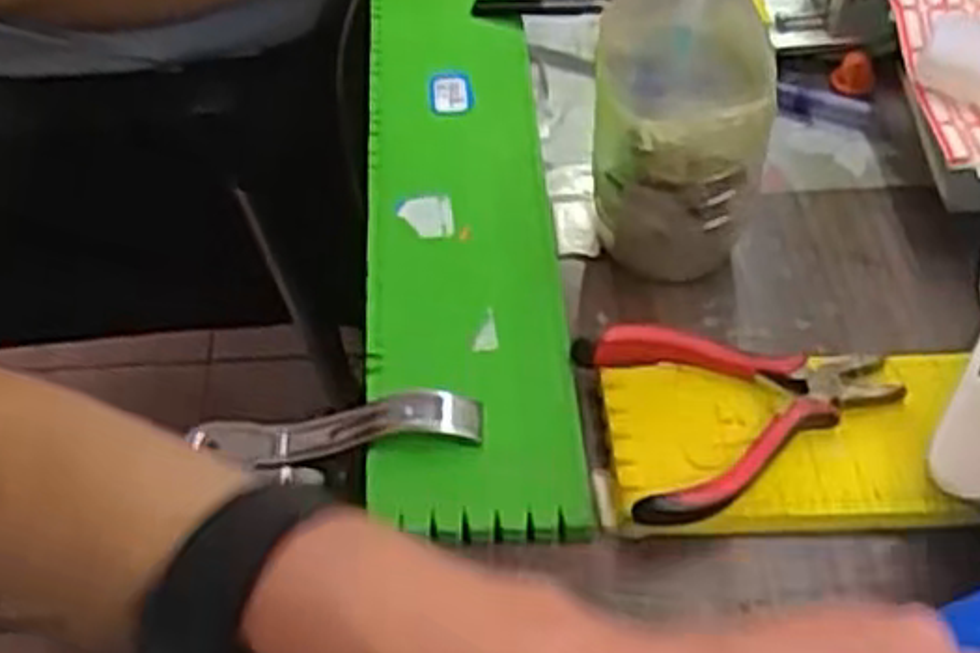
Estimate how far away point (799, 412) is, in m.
0.44
